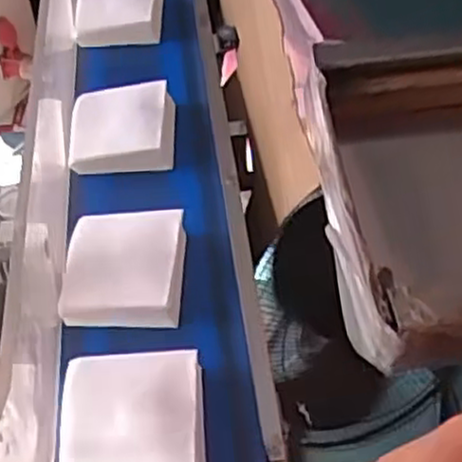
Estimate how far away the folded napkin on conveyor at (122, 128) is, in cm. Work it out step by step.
Edge pixels: (70, 127), (175, 127)
True size ≈ 10.1 cm
Apparent size = 175 − 70 = 105 px
Focal length ≈ 750 px
Distance = focal length × true size ÷ apparent size = 750 × 10.1 ÷ 105 = 72.1 cm
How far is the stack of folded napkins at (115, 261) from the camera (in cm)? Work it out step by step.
Edge pixels: (63, 274), (184, 273)
True size ≈ 9.7 cm
Apparent size = √((184 − 63)² + (274 − 273)²) = 121 px
Distance = focal length × true size ÷ apparent size = 750 × 9.7 ÷ 121 = 60.1 cm
